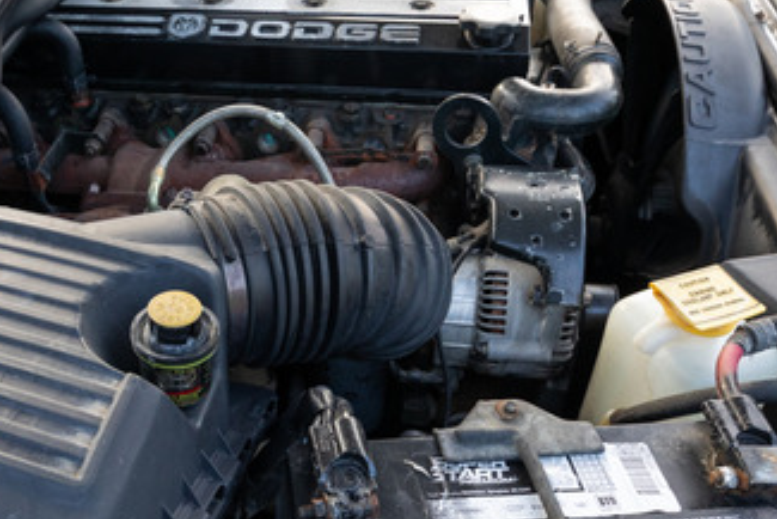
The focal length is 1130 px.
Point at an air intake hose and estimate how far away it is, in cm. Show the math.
Position in the image: (323, 271)
Opposite edges: (161, 216), (445, 300)
Apparent size = √((445 − 161)² + (300 − 216)²) = 296 px
Physical size ≈ 16.6 cm
Depth = focal length × physical size ÷ apparent size = 1130 × 16.6 ÷ 296 = 63.4 cm
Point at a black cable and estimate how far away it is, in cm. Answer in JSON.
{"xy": [763, 395], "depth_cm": 67.0}
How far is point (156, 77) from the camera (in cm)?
100.3
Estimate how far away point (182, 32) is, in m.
0.97
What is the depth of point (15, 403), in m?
0.50
